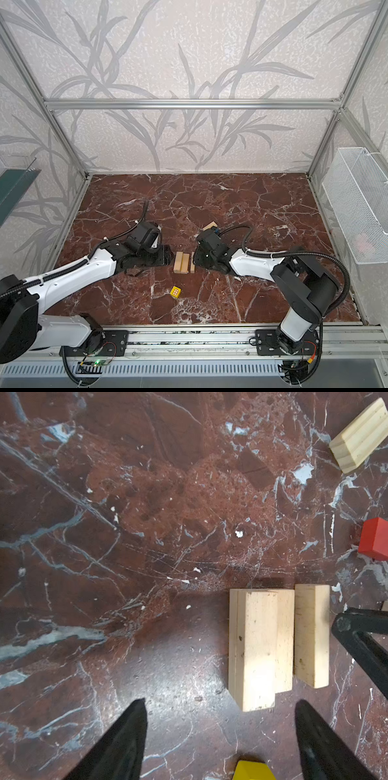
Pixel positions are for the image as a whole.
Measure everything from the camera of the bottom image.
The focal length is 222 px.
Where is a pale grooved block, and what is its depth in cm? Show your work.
Pixel: (361, 435)
Edges: (350, 422), (374, 449)
Span in the image = sqrt((374 - 350)^2 + (449 - 422)^2) = 36 px
True span: about 3.2 cm
Distance = focal length * true span / span in the image = 222 * 3.2 / 36 = 19.7 cm
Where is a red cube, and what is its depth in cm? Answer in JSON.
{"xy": [379, 539], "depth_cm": 20.1}
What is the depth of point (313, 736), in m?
0.075
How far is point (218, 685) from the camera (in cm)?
17.1
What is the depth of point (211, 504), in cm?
16.2
